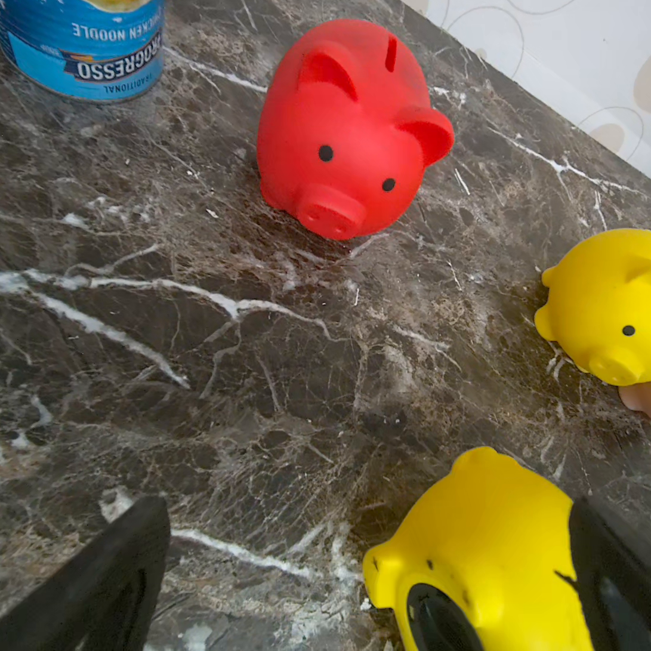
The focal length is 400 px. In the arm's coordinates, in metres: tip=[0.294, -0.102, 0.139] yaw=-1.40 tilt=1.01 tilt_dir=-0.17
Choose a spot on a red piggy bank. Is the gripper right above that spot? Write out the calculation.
Red piggy bank: at (352, 132)
Going straight down, the gripper lands at: (242, 509)
Error right in the picture ~ 0.013 m
Error up in the picture ~ 0.155 m
Picture right, in the arm's axes = (cos(yaw), sin(yaw)) = (cos(-1.40), sin(-1.40)) = (0.170, -0.985)
Picture up, in the arm's axes = (-sin(yaw), cos(yaw)) = (0.985, 0.170)
Move = error right * picture right + error up * picture up = 0.013 * (0.170, -0.985) + 0.155 * (0.985, 0.170) = (0.155, 0.014) m
Goal = tip + move = (0.294, -0.102) + (0.155, 0.014) = (0.449, -0.088) m
Length of the move = sqrt(0.155**2 + 0.014**2) = 0.156 m
Lined up (within 0.02 m)? 0.156 >= 0.02, so no
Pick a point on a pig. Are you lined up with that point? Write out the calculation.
Pig: at (623, 314)
Going straight down, the gripper lands at: (242, 509)
Error right in the picture ~ 0.228 m
Error up in the picture ~ 0.112 m
Picture right, in the arm's axes = (cos(yaw), sin(yaw)) = (cos(-1.40), sin(-1.40)) = (0.170, -0.985)
Picture up, in the arm's axes = (-sin(yaw), cos(yaw)) = (0.985, 0.170)
Move = error right * picture right + error up * picture up = 0.228 * (0.170, -0.985) + 0.112 * (0.985, 0.170) = (0.149, -0.206) m
Goal = tip + move = (0.294, -0.102) + (0.149, -0.206) = (0.443, -0.308) m
Length of the move = sqrt(0.149**2 + (-0.206)**2) = 0.254 m
Lined up (within 0.02 m)? 0.254 >= 0.02, so no
